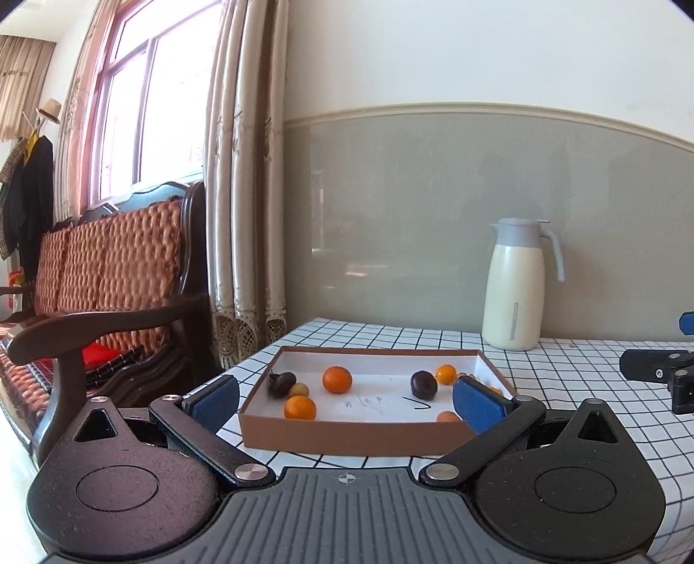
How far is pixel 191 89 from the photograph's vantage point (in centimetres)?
114.2

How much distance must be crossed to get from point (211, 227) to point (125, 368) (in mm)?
436

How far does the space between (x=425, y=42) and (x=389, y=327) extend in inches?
31.11

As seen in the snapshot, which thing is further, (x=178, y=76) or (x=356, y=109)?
(x=178, y=76)

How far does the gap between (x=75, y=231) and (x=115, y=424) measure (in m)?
1.68

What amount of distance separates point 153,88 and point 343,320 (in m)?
1.49

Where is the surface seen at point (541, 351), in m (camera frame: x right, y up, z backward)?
(0.414, -0.143, -0.595)

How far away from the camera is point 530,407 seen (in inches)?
3.29

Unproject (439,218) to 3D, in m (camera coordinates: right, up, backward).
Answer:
(0.223, 0.155, -0.760)

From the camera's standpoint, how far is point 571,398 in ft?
1.30

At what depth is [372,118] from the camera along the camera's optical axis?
0.78 metres

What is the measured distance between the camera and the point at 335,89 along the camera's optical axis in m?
0.81

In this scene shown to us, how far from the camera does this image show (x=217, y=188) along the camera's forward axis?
30.37 inches

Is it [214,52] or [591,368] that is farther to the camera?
[214,52]

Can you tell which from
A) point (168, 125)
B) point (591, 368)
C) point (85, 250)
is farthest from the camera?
point (168, 125)

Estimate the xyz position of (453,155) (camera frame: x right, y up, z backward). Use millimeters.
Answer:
(259, 311, -726)

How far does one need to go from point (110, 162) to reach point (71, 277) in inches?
33.09

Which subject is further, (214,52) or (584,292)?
(214,52)

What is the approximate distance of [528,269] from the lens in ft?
1.91

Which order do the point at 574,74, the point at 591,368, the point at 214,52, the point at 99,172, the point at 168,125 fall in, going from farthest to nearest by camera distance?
the point at 99,172, the point at 168,125, the point at 214,52, the point at 574,74, the point at 591,368

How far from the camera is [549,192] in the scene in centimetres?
65.6

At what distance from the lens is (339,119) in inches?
31.88

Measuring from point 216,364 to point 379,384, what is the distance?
57.9 centimetres
